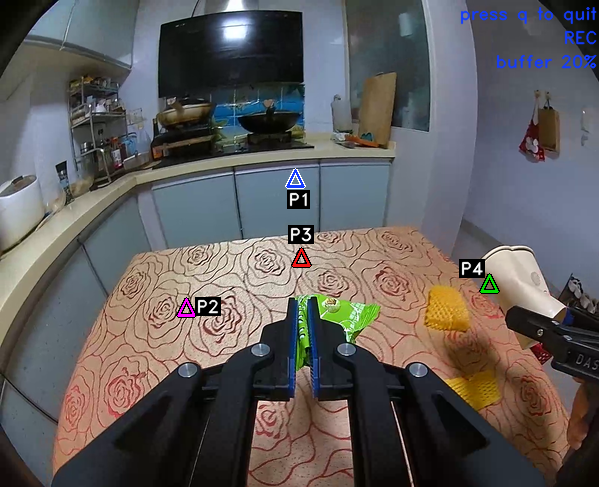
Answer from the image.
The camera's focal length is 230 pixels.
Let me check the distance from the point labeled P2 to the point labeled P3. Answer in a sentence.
It comes to 0.213 m.
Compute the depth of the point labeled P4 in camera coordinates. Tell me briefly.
Somewhere near 0.147 m.
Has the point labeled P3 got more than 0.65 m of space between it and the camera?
no
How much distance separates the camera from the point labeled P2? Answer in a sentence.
I'd estimate 0.303 m.
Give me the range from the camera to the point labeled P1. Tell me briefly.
0.947 m from the camera.
